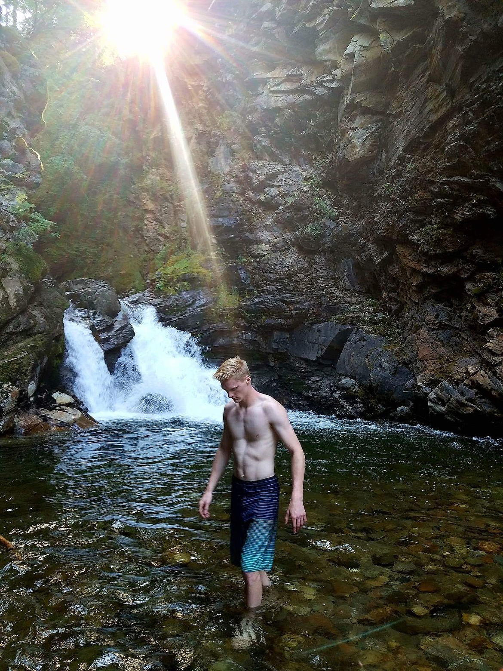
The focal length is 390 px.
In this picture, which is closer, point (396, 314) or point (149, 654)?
point (149, 654)

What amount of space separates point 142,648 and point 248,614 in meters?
0.84

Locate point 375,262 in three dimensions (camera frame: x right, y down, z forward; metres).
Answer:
(5.17, -3.04, 16.44)

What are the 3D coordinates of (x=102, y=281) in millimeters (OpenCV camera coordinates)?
(-7703, -2782, 20344)

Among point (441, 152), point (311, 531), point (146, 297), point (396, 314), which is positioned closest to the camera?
point (311, 531)

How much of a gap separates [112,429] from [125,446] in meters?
2.37

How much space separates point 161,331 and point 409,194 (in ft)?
40.0

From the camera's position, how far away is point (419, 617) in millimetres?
3217

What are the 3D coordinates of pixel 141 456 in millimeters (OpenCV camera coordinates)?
(-2440, 2679, 8766)

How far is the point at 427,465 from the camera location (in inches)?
326

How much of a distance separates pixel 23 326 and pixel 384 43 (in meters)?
17.1

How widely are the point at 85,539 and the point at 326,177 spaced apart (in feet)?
65.4

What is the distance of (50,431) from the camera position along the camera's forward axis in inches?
442

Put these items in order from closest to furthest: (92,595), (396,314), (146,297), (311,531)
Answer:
(92,595)
(311,531)
(396,314)
(146,297)

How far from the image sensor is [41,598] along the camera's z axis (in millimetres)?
3436

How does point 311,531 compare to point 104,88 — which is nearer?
point 311,531

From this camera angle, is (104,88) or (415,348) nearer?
(415,348)

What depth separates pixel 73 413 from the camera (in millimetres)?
12258

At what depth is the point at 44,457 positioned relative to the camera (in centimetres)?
849

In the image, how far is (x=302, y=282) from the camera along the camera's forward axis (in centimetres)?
1853

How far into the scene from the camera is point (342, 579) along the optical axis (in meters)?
3.79

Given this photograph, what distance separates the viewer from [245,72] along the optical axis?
1031 inches

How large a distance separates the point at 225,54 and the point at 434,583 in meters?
32.6
